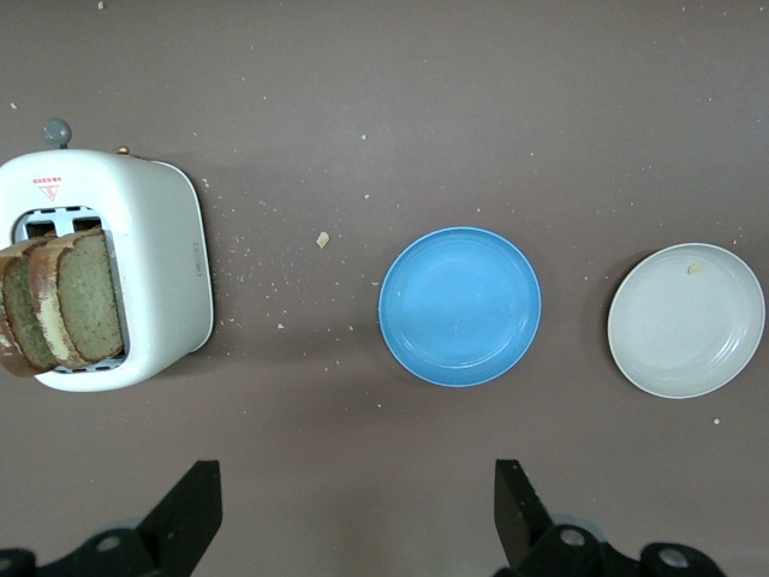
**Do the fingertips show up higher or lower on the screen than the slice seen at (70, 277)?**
The fingertips are lower in the photo.

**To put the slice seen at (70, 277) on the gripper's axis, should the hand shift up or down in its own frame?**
You'd move up.

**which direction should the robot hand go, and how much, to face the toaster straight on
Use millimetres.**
Translate 273 mm left and 130 mm up.

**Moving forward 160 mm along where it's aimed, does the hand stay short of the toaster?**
Yes.

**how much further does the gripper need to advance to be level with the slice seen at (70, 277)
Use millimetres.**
I'd say 198 mm.

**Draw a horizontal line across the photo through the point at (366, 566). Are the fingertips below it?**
No.

